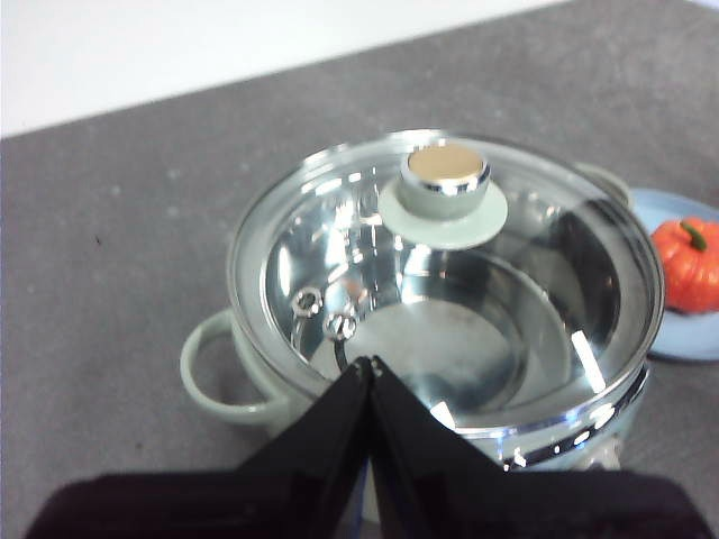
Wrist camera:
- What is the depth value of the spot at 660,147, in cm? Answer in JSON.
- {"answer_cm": 58.9}
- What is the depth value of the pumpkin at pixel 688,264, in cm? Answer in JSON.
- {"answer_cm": 38.8}
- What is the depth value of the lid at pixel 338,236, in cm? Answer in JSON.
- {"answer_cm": 33.6}
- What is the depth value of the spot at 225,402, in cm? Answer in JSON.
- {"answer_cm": 38.7}
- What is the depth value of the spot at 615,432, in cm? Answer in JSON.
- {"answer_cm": 24.4}
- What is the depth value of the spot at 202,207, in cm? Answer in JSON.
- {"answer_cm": 55.1}
